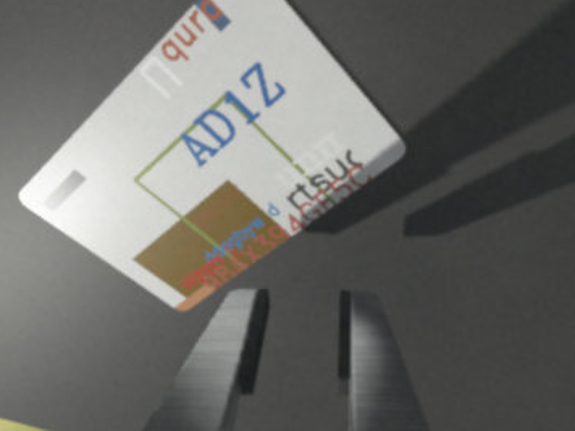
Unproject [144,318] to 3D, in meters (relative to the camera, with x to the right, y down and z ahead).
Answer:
(-0.043, 0.032, 0.154)

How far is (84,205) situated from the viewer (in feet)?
0.429

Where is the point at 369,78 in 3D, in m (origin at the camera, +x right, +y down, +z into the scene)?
(0.019, -0.030, 0.102)

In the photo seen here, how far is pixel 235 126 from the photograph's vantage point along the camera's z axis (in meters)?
0.112

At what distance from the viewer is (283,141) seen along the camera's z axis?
113 millimetres

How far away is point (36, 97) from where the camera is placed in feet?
0.381

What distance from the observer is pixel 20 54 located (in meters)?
0.111

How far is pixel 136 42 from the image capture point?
0.346ft

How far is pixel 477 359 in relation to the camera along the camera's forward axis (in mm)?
148

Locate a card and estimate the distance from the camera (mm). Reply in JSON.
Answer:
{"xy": [215, 146], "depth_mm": 116}

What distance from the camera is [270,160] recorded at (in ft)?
0.381
